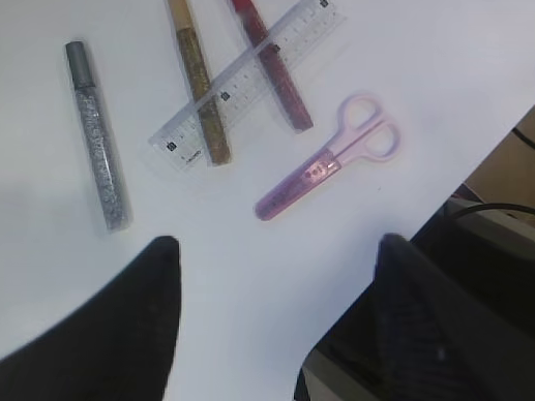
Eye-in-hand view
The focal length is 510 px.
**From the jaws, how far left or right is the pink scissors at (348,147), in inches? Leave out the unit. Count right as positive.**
2.1

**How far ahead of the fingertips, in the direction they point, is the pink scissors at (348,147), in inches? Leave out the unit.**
9.4

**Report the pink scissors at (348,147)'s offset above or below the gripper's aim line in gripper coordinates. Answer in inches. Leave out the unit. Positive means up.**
-2.6

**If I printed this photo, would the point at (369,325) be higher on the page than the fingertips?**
no

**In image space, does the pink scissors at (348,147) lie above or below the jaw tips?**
above

